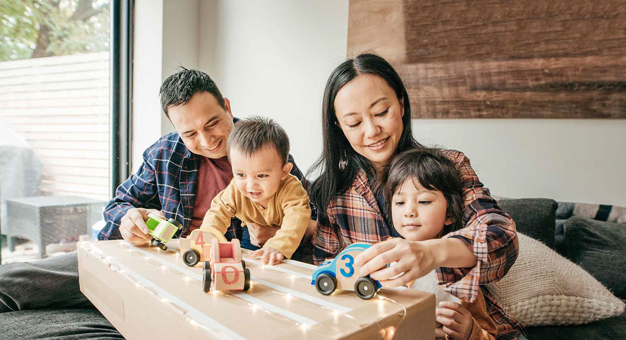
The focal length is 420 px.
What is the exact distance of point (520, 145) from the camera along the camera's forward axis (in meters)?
1.95

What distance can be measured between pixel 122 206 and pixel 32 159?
1.26m

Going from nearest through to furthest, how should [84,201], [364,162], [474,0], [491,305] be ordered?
[491,305]
[364,162]
[474,0]
[84,201]

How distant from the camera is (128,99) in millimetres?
2832

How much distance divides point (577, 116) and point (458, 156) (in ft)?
3.39

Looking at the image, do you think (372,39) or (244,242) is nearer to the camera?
(244,242)

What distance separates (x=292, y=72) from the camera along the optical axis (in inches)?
104

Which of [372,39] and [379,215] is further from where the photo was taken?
[372,39]

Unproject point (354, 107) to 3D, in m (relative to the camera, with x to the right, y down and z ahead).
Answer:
(0.11, -0.17, 1.12)

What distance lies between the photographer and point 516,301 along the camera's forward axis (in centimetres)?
127

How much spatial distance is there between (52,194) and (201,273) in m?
2.12

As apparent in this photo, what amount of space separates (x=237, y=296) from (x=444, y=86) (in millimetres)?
1682

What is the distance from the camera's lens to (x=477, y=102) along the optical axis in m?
2.02

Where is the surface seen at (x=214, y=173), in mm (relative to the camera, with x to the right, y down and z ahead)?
(-383, 14, 1645)

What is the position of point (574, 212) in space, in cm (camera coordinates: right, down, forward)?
(110, 18, 177)

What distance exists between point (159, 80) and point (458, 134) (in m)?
1.87

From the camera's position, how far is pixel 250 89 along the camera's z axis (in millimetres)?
2852

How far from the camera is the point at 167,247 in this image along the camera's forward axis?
1153mm

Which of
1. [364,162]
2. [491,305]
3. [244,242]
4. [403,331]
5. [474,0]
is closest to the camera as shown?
[403,331]

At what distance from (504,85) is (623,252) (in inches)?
33.1

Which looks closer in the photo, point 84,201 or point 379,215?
point 379,215

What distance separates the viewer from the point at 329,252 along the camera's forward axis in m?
1.31

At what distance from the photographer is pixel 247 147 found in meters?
1.24
